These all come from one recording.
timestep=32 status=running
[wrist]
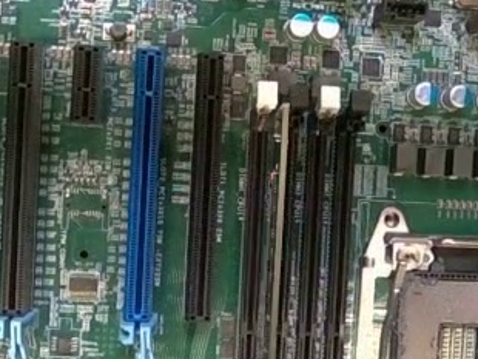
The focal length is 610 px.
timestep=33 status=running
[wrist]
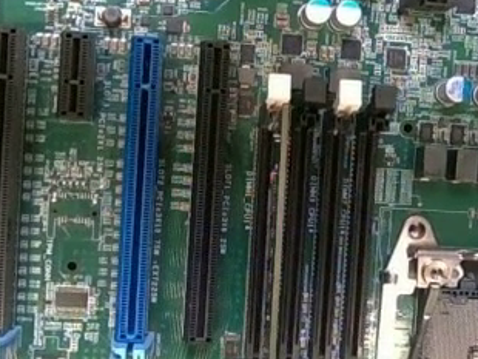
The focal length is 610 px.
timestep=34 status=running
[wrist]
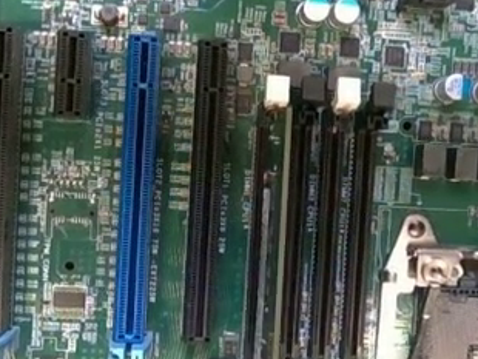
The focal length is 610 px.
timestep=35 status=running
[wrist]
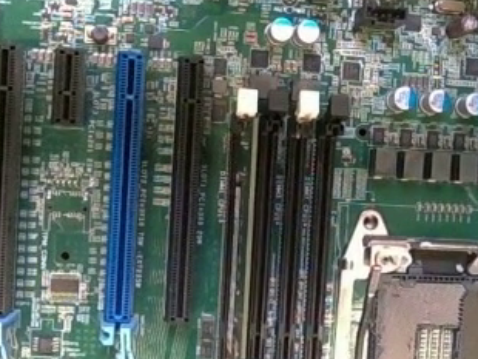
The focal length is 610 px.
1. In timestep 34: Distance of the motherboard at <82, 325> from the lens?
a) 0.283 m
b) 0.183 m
b
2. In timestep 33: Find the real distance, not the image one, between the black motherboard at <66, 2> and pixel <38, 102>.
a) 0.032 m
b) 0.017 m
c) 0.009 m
a
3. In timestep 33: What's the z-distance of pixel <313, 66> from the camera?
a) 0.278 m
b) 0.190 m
b
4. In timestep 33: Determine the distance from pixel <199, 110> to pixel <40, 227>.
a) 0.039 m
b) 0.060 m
b
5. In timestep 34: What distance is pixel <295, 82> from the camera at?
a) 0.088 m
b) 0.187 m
b
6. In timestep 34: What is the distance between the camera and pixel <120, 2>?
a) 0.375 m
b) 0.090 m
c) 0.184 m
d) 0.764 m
c
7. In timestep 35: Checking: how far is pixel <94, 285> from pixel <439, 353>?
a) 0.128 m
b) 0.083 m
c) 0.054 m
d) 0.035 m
a
